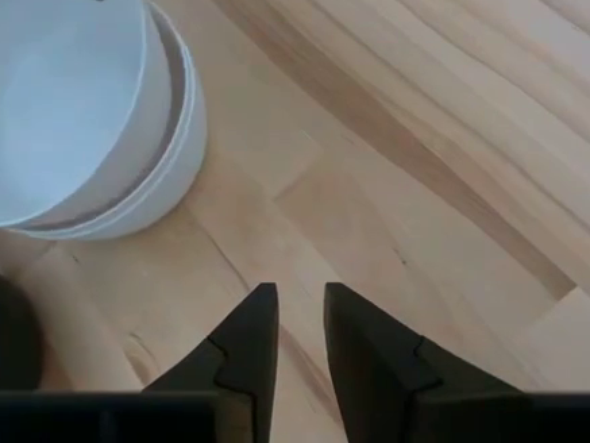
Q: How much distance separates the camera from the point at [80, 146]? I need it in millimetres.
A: 263 mm.
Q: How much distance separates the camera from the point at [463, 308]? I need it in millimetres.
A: 251 mm.
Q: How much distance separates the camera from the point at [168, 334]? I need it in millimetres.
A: 275 mm.
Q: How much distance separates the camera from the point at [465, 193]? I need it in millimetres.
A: 266 mm.
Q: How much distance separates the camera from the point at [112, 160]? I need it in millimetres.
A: 199 mm.
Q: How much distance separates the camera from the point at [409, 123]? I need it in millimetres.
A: 283 mm.
